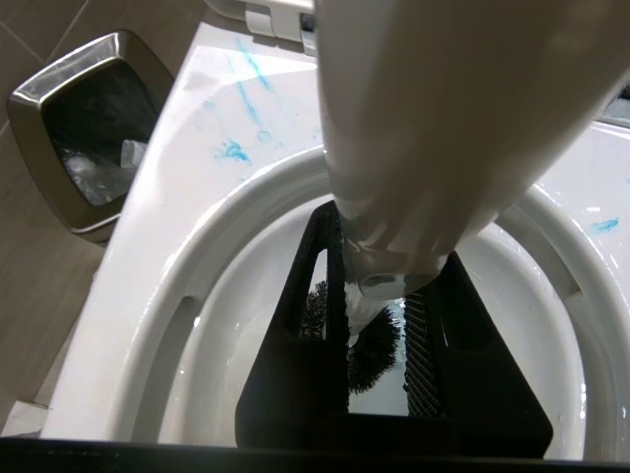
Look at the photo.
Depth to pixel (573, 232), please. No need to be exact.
around 9 inches
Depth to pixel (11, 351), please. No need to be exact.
around 24 inches
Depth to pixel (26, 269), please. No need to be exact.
around 23 inches
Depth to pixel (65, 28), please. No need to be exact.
around 21 inches
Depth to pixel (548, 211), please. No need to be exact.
around 10 inches
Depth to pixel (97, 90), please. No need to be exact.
around 20 inches
